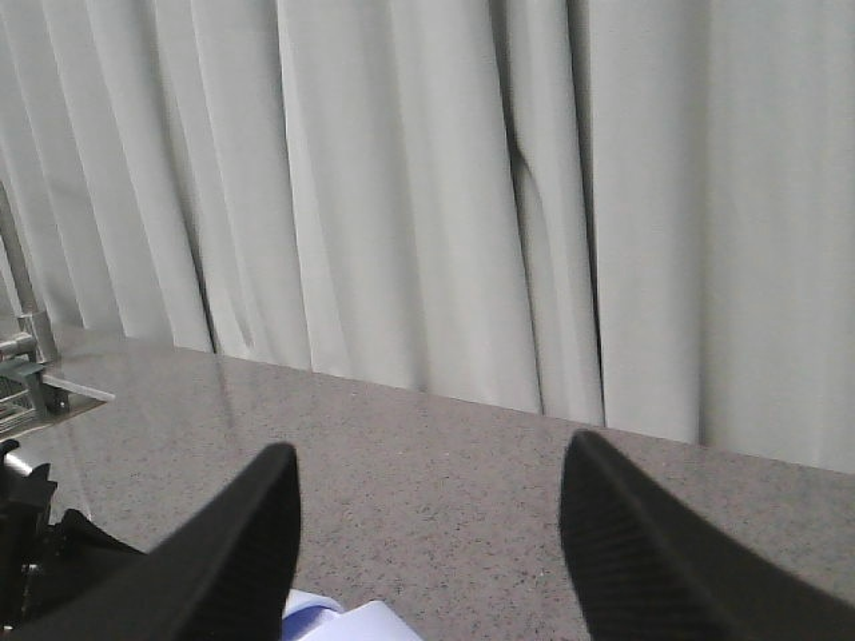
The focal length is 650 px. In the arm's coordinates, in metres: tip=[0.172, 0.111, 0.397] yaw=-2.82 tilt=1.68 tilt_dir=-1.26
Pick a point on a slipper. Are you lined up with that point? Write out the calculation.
Slipper: pixel (356, 620)
Spot straight below the gripper: below the picture
Error right in the picture ≈ -0.047 m
Error up in the picture ≈ 0.129 m
Picture right, in the arm's axes = (cos(yaw), sin(yaw)) = (cos(-2.82), sin(-2.82)) = (-0.949, -0.316)
Picture up, in the arm's axes = (-sin(yaw), cos(yaw)) = (0.316, -0.949)
Move = error right × picture right + error up × picture up = -0.047 × (-0.949, -0.316) + 0.129 × (0.316, -0.949) = (0.085, -0.108) m
New position = tip + move = (0.172, 0.111) + (0.085, -0.108) = (0.257, 0.003) m
Distance to move = √(0.085² + (-0.108)²) = 0.137 m
Lined up (within 0.02 m)? 0.137 ≥ 0.02, so no
